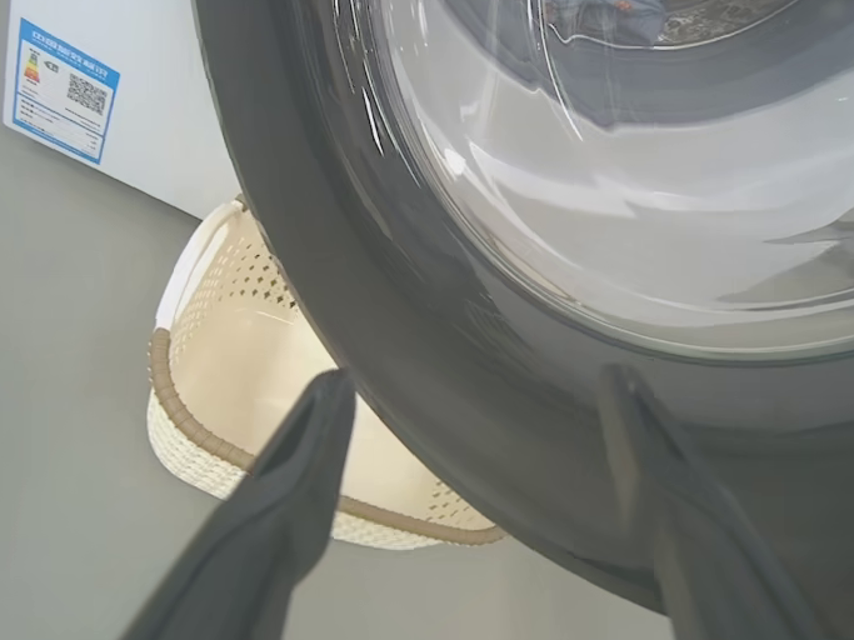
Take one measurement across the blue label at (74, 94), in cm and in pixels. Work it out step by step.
Physical size ≈ 7.6 cm
Edges: (14, 82), (113, 102)
Size in the image = √((113 − 14)² + (102 − 82)²) = 101 px
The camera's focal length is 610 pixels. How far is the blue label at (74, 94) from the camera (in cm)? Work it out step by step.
Distance from the camera = focal length × physical size ÷ size in the image = 610 × 7.6 ÷ 101 = 45.9 cm
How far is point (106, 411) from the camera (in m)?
0.427
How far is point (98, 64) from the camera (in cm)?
41.3
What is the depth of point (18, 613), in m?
0.343
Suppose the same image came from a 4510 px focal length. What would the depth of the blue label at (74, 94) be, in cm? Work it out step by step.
Distance from the camera = focal length × physical size ÷ size in the image = 4510 × 7.6 ÷ 101 = 339.4 cm
